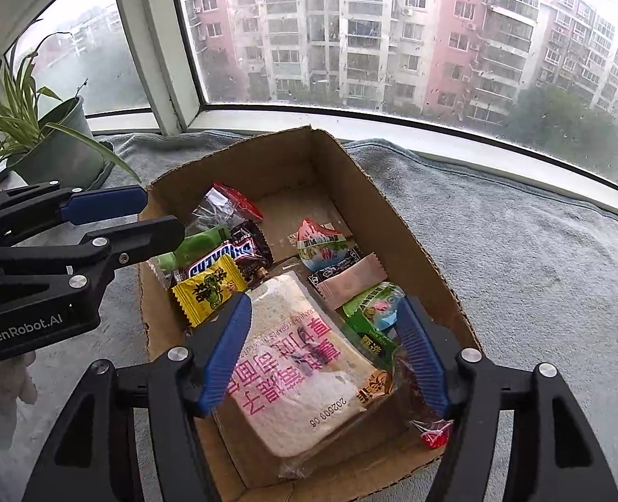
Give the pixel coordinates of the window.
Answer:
[412,28]

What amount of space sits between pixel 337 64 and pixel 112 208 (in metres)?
0.270

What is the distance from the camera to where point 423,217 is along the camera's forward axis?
253 millimetres

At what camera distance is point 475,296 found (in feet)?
0.678

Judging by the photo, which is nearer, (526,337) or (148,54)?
(526,337)

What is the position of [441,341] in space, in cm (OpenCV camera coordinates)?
(4.3, 3.1, 8.3)

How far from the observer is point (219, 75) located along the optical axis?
30.8 cm

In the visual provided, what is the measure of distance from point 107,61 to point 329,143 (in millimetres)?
419

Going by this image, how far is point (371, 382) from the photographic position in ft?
0.464

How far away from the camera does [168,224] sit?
127 mm

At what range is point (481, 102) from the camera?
9.67 inches

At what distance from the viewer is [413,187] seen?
273 millimetres

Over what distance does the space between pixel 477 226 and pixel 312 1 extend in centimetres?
28.7

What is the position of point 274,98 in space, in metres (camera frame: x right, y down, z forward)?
(-0.046, -0.193, 0.322)

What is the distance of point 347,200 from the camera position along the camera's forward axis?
0.766 feet

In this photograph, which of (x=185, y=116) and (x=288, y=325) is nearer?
(x=288, y=325)

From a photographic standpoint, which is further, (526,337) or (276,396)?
(526,337)

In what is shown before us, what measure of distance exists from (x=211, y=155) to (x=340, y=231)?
130 millimetres
